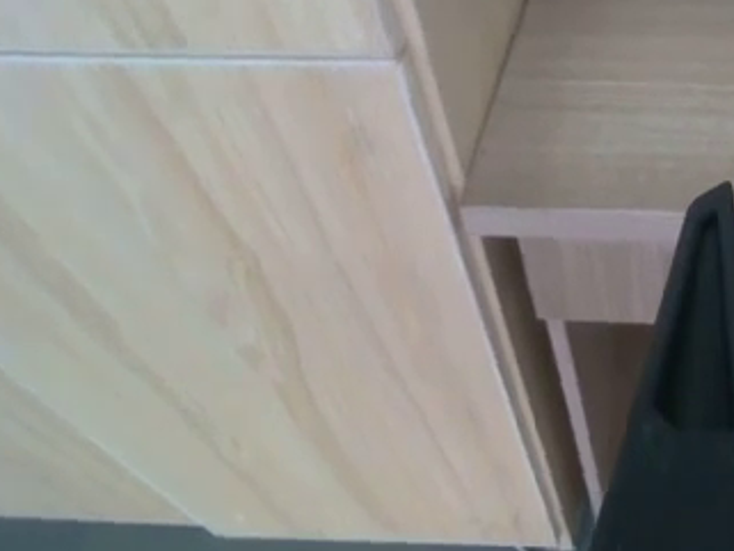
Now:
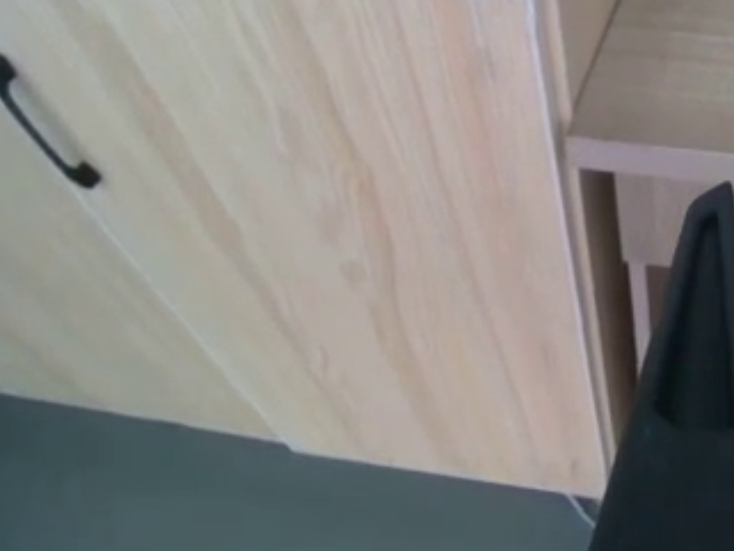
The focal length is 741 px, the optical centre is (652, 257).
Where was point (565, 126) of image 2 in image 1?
[459, 194]
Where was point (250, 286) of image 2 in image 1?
[141, 379]
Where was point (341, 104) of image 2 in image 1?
[212, 190]
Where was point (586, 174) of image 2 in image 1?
[488, 241]
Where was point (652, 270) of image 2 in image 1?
[572, 326]
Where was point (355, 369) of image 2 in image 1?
[270, 449]
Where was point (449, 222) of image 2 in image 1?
[348, 299]
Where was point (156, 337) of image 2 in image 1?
[43, 438]
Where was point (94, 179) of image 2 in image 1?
out of view
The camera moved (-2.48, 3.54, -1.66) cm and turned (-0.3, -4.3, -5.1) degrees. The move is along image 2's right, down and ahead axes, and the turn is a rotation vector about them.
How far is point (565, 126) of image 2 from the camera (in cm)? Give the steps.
Match in image 1: (459, 194)
Lens distortion: small
Corrected for the turn = (459, 194) rotated by (0.3, 4.3, 5.1) degrees = (524, 177)
Disparity in y = 177 - 126 = 51 px
Pixels from centre = 177 - 257 = -80 px
Depth = (focal length * move down - pixels from centre * move ahead) / disparity = (741 * 3.54 - (-80) * (-1.66)) / 51 = (2623.14 - 132.8) / 51 = 2490.34 / 51 = 48.8 cm
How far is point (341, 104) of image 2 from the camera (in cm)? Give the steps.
Match in image 1: (212, 190)
Lens distortion: small
Corrected for the turn = (212, 190) rotated by (0.3, 4.3, 5.1) degrees = (291, 154)
Disparity in x = 291 - 341 = -50 px
Pixels from centre = 291 - 652 = -361 px
Depth = (focal length * move right - pixels from centre * move ahead) / disparity = (741 * (-2.48) - (-361) * (-1.66)) / (-50) = (-1837.68 - 599.26) / (-50) = -2436.94 / (-50) = 48.7 cm
